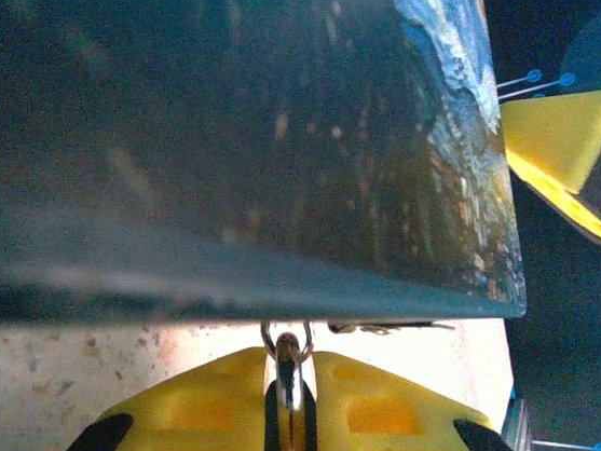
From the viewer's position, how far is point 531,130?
15.1 cm

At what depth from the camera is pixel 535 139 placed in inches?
5.86

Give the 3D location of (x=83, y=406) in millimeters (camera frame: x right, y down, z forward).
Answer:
(-44, 37, 84)

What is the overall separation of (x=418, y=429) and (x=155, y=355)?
6.4cm

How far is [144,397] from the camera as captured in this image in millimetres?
68

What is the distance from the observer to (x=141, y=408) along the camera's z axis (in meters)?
0.064

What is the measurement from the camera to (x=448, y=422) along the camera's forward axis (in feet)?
0.202

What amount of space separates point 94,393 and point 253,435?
0.045m

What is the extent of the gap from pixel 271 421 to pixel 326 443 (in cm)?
1.0

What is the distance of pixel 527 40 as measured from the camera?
24.87 inches

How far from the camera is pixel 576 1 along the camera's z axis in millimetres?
598

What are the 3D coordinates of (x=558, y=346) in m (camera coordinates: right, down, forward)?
(0.373, 0.175, 0.619)

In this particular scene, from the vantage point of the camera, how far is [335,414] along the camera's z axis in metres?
0.064

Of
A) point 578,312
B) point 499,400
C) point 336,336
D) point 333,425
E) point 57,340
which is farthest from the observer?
point 578,312

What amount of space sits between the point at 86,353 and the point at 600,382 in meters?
0.711

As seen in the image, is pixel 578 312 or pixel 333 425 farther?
pixel 578 312

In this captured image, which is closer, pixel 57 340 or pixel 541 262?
pixel 57 340
